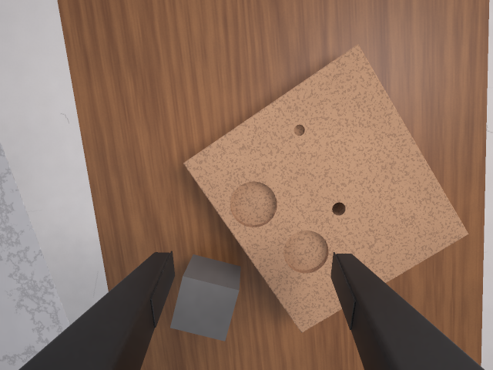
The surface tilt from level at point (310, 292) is 0°.
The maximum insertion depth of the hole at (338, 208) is 1.2 centimeters.
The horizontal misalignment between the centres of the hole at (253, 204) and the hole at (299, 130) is 4.3 centimeters.
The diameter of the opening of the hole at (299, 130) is 0.5 centimeters.
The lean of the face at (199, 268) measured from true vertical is 0°.
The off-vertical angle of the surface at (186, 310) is 90°.
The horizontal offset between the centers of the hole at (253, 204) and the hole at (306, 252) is 3.7 centimeters.
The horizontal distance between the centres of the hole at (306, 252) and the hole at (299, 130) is 6.2 centimeters.
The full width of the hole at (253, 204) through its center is 2.4 centimeters.
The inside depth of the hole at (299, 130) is 0.3 centimeters.
